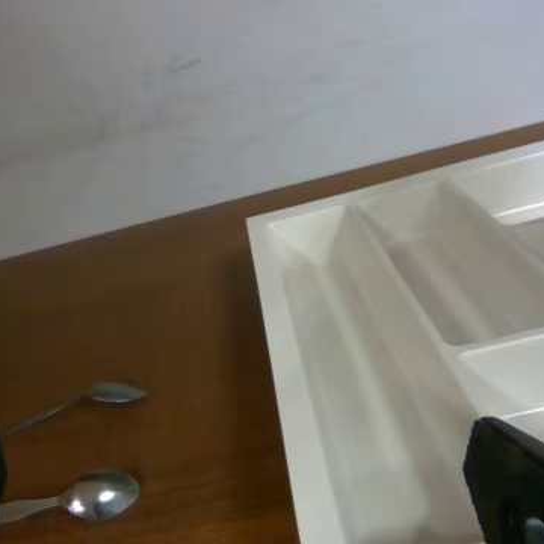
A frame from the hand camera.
The end effector points straight at the spoon @ (102, 496) after shifting 7.9 centimetres to the left and 16.7 centimetres down.
In the gripper's forward direction, the gap from the tips to the spoon @ (102, 496) measures 12.5 centimetres.
Relative to my fingers, the white container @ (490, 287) is on my right.
The approach-axis offset between the TCP and the white container is 24.3 centimetres.
